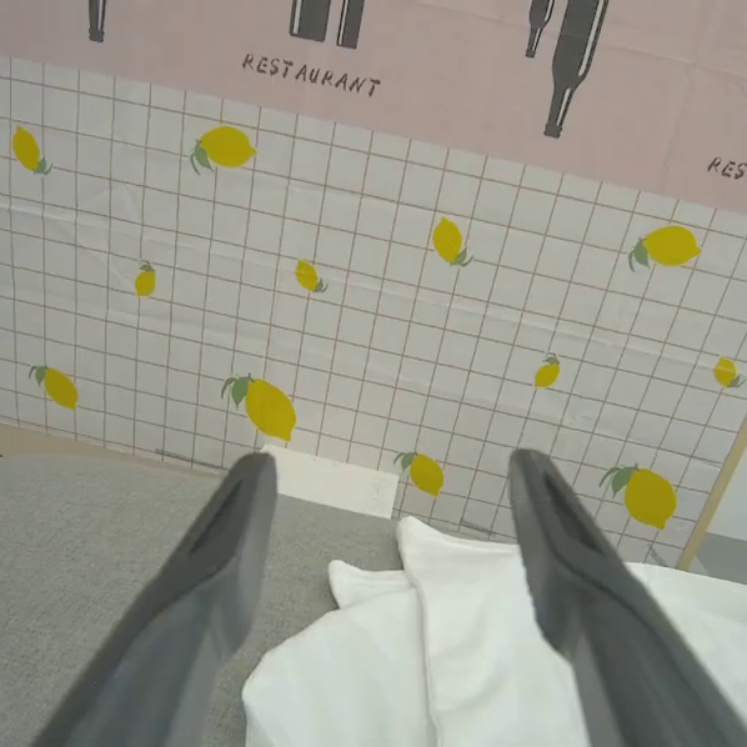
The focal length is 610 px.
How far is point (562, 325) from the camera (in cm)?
85.4
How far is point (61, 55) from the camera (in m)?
0.803
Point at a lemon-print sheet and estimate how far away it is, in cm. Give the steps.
Position in the image: (372, 297)
Edge pixels: (300, 450), (367, 131)
Span in the image = sqrt((367 - 300)^2 + (450 - 131)^2) = 326 px
Actual span ≈ 47.1 cm
Distance = focal length * actual span / span in the image = 610 * 47.1 / 326 = 88.1 cm
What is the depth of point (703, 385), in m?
0.858
